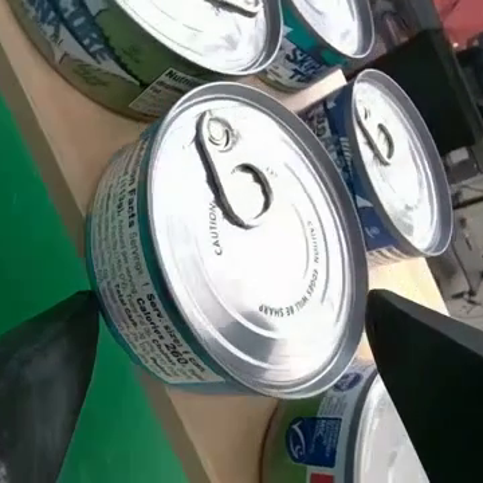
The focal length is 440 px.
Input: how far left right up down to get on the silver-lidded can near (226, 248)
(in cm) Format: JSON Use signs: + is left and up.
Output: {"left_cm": 0.5, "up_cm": 1.8}
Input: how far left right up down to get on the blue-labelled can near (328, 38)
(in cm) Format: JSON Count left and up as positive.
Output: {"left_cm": -3.8, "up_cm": 6.9}
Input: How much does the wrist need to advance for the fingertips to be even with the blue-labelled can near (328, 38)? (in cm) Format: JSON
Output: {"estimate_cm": 9.0}
